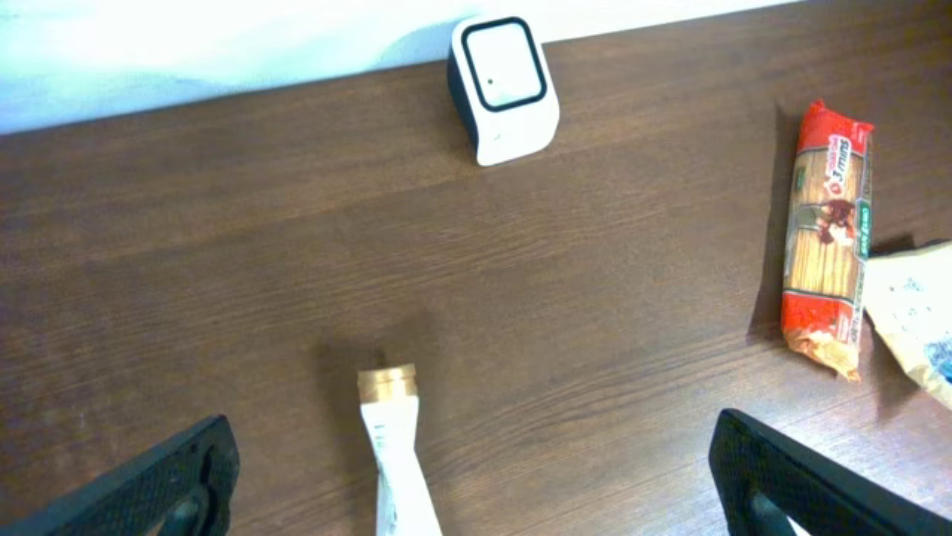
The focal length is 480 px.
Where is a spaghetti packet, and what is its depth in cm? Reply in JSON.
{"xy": [830, 192], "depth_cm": 53.2}
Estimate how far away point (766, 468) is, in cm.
7.6
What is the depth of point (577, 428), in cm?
45.5
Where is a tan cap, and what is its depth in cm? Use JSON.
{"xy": [384, 384], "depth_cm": 38.7}
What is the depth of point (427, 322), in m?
0.46
